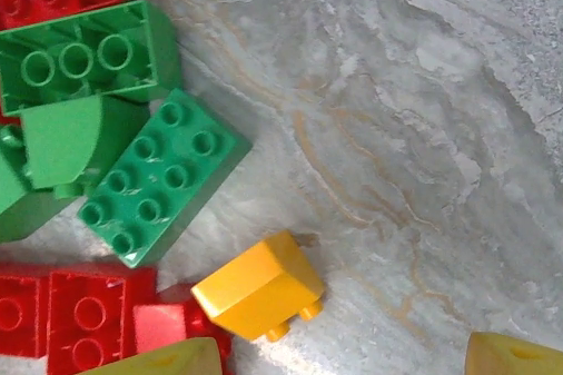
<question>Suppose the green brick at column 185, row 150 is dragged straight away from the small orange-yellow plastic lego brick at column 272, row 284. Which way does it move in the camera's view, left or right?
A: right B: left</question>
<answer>B</answer>
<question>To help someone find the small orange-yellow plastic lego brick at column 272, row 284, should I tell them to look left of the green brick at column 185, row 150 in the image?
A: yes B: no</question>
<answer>B</answer>
